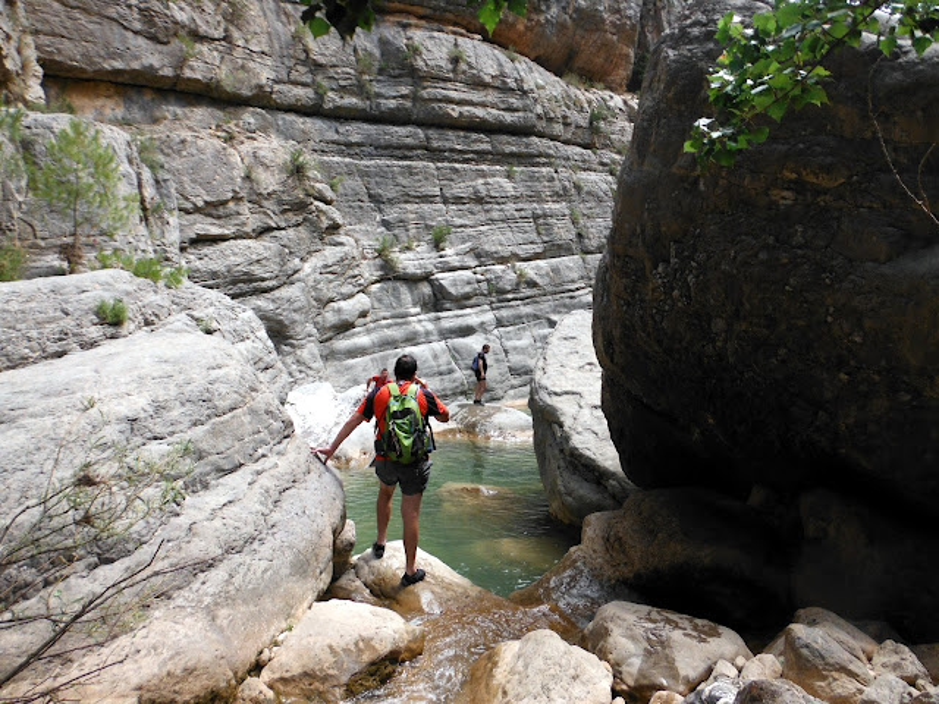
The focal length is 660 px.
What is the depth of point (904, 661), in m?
3.40
